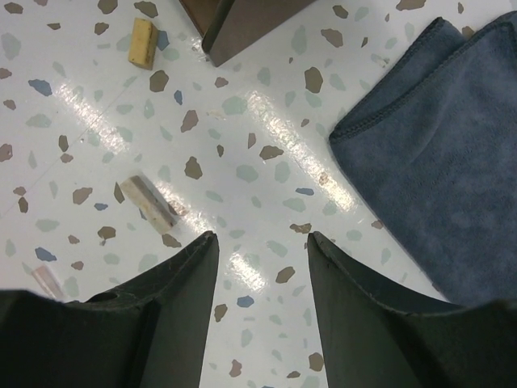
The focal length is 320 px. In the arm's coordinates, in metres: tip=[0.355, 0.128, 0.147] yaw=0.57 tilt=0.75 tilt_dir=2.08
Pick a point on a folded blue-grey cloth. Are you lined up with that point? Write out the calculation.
Folded blue-grey cloth: at (428, 153)
Going straight down, the gripper lands at: (255, 198)
Error right in the picture ≈ 0.149 m
Error up in the picture ≈ 0.039 m
Picture right, in the arm's axes = (cos(yaw), sin(yaw)) = (cos(0.57), sin(0.57)) = (0.842, 0.540)
Picture up, in the arm's axes = (-sin(yaw), cos(yaw)) = (-0.540, 0.842)
Move = error right × picture right + error up × picture up = 0.149 × (0.842, 0.540) + 0.039 × (-0.540, 0.842) = (0.104, 0.113) m
Goal = tip + move = (0.355, 0.128) + (0.104, 0.113) = (0.459, 0.241) m
Distance to move = √(0.104² + 0.113²) = 0.154 m
Lined up (within 0.02 m)? 0.154 ≥ 0.02, so no
